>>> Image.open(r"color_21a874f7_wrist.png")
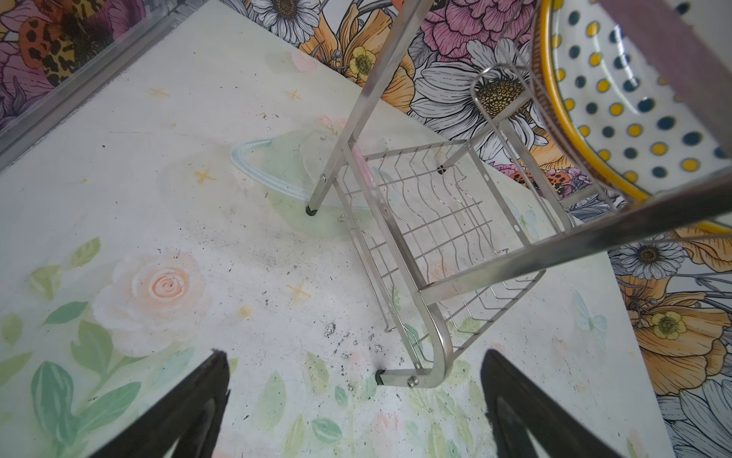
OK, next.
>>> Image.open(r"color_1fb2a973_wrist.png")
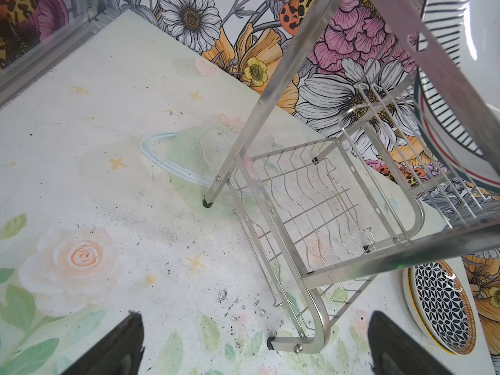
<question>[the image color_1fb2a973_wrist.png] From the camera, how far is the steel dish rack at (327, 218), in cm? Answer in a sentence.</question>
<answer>By my estimate, the steel dish rack at (327, 218) is 51.4 cm from the camera.</answer>
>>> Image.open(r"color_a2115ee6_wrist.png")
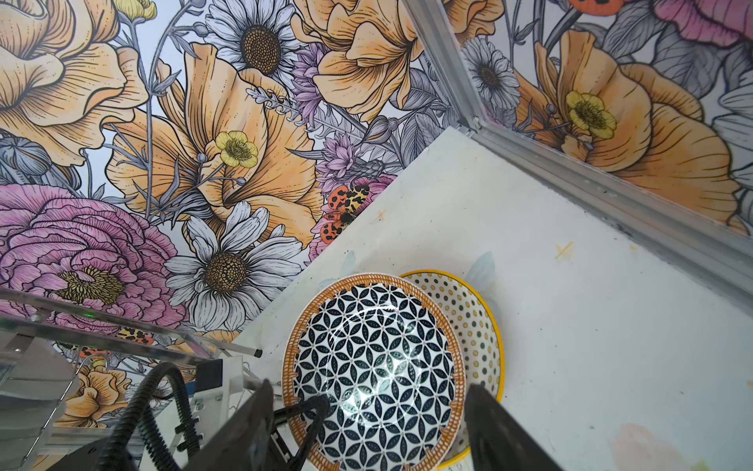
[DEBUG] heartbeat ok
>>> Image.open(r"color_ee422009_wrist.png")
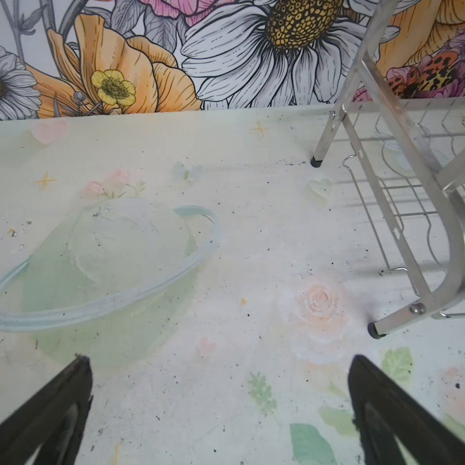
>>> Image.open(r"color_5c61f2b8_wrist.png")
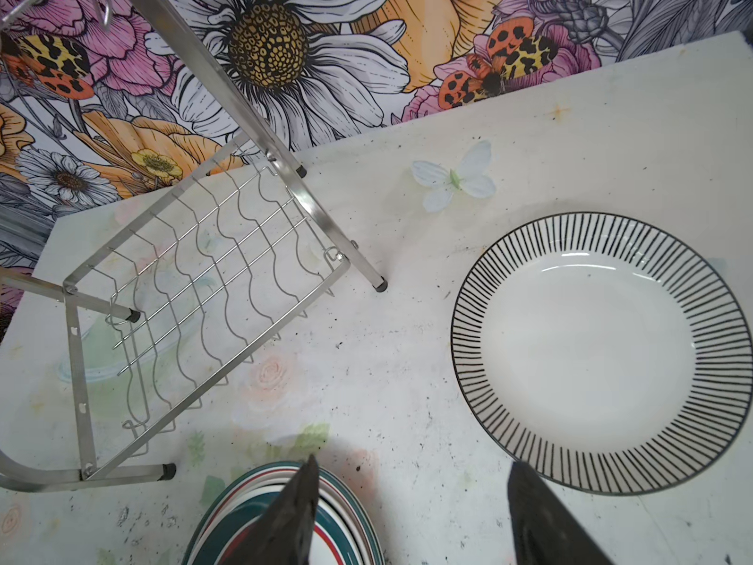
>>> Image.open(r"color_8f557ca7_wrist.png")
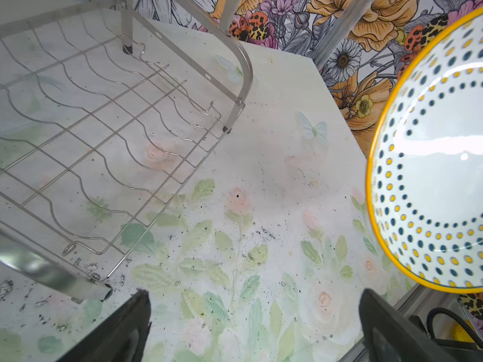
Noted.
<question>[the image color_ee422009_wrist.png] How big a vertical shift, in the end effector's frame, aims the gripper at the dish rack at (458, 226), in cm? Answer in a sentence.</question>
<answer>In the gripper's frame, the dish rack at (458, 226) sits relative to its pointing line, up or down, at 0.6 cm up.</answer>
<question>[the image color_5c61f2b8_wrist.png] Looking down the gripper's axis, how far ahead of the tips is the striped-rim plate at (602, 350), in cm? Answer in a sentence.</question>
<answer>The forward offset of the striped-rim plate at (602, 350) from the gripper's fingertips along the tool axis is 15.3 cm.</answer>
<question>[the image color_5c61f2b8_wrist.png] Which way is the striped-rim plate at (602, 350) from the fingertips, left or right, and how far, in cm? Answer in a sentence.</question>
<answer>To be in line with the striped-rim plate at (602, 350), the fingertips should slide 15.9 cm to the right.</answer>
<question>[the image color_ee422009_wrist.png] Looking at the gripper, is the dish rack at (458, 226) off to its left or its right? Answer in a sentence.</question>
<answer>With the gripper as reference, the dish rack at (458, 226) sits to the right.</answer>
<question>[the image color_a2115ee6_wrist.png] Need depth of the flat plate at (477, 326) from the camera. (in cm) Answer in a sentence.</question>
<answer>The z-distance from the camera to the flat plate at (477, 326) is 29.8 cm.</answer>
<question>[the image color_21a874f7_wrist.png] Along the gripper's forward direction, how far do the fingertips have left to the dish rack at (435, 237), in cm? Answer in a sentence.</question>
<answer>Ignoring sideways offset, the dish rack at (435, 237) is ahead of the fingertips along the tool axis by 33.8 cm.</answer>
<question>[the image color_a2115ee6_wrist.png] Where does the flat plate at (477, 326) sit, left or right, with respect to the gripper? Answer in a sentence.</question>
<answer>To grasp the flat plate at (477, 326), the jaws have to slide right.</answer>
